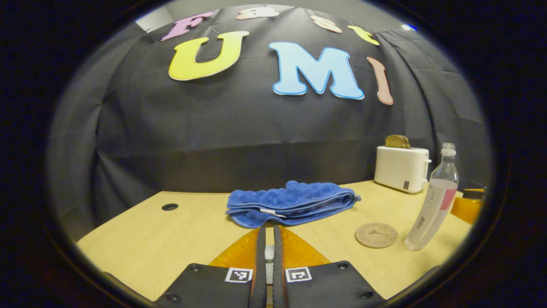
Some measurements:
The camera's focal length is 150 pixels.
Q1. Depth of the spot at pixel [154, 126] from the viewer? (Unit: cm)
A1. I'd estimate 42.0 centimetres.

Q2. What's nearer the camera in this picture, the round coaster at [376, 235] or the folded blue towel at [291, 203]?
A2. The round coaster, it seems.

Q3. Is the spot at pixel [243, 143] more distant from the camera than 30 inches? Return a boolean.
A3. False

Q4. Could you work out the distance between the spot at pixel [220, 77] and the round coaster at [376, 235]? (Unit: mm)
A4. ~678 millimetres

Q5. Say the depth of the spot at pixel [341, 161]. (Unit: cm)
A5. Roughly 52.0 centimetres.

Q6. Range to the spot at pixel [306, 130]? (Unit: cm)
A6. 49.4 centimetres, roughly.

